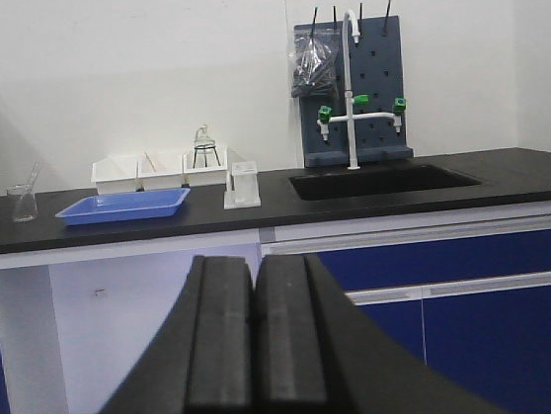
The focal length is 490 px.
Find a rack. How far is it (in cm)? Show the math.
Pixel: (242, 187)
Opposite edges: (227, 185), (258, 185)
Apparent size = 258 - 227 = 31 px
Actual size ≈ 8.7 cm
Distance = focal length · actual size / apparent size = 490 · 8.7 / 31 = 137.5 cm
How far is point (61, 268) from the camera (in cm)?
156.9
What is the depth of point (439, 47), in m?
1.901
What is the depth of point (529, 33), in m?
1.821
